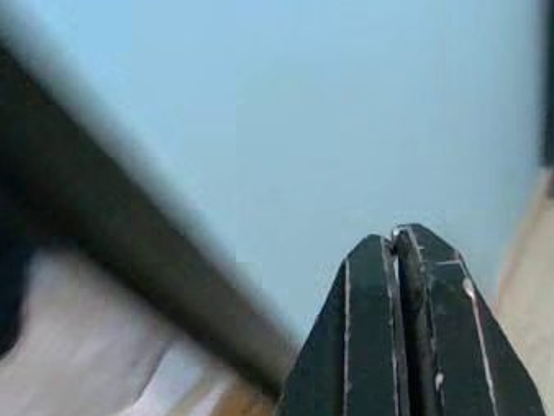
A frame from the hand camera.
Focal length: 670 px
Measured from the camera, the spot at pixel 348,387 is 7 centimeters away.
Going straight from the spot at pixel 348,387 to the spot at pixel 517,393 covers 2 centimeters.
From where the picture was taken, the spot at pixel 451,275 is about 8 centimeters away.
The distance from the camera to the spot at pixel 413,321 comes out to 8 centimeters.
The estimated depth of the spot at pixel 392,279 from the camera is 9 centimeters.
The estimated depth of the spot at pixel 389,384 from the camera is 7 centimeters.
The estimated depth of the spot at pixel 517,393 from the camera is 7 centimeters.
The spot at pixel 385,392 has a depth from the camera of 7 centimeters.
